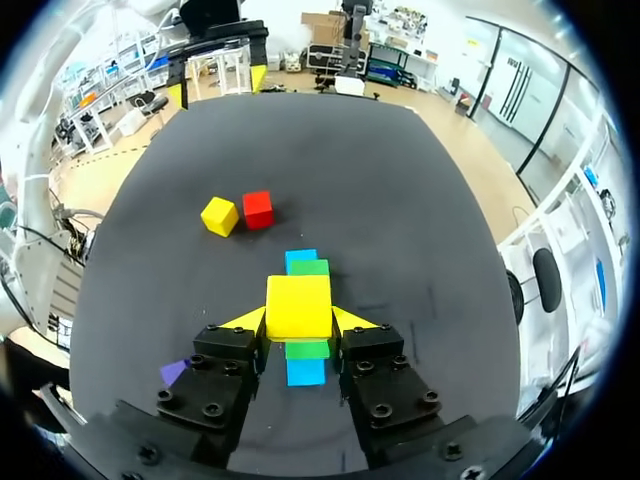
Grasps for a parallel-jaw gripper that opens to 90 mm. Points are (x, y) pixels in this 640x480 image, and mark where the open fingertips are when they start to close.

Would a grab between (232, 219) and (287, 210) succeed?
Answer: No

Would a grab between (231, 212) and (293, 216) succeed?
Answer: No

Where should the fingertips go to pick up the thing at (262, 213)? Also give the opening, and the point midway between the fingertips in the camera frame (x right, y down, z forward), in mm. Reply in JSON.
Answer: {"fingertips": [[257, 191], [266, 241]], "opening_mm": 77, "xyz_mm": [-54, -22, 249]}

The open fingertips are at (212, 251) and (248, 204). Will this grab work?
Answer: No

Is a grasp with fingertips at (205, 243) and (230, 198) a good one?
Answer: Yes

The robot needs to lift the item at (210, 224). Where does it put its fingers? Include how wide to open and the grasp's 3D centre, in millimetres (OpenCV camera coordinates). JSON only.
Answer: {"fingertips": [[208, 242], [235, 202]], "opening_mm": 64, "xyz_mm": [-100, -14, 241]}

